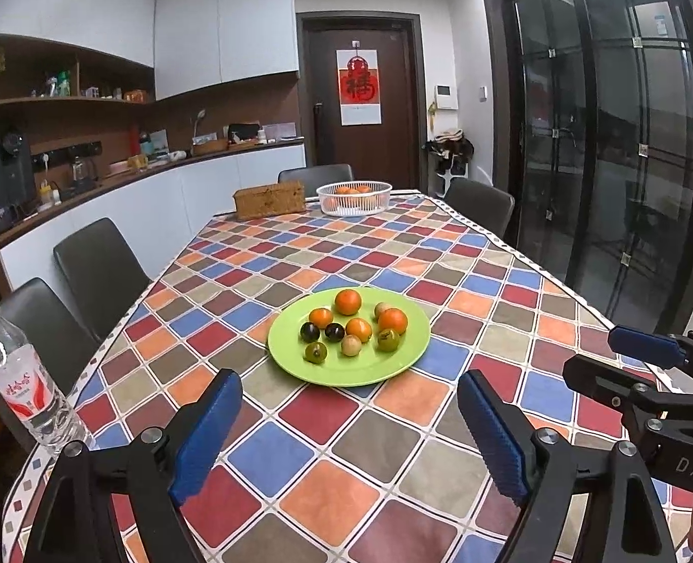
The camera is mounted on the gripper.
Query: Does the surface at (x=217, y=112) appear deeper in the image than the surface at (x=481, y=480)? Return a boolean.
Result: true
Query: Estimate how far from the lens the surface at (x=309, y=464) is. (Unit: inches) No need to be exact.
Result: 10 inches
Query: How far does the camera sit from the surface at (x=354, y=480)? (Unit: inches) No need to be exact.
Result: 9 inches
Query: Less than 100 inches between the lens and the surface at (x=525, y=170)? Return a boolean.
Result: true
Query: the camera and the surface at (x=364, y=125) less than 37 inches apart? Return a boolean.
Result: false
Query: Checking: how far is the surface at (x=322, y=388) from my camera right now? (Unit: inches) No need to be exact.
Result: 14 inches
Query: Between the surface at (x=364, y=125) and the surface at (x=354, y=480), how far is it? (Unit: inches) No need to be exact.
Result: 101 inches
